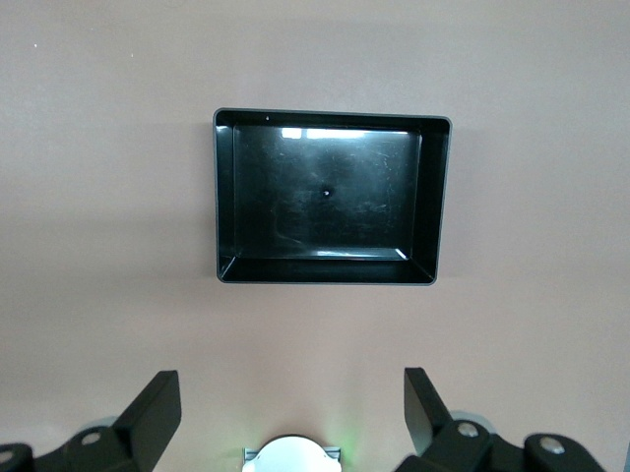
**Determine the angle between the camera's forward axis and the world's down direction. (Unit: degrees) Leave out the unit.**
13

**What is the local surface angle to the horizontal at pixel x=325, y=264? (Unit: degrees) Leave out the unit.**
84

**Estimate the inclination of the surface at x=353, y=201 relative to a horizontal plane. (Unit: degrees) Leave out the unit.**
1

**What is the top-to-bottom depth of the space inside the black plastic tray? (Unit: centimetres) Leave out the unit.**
9.4

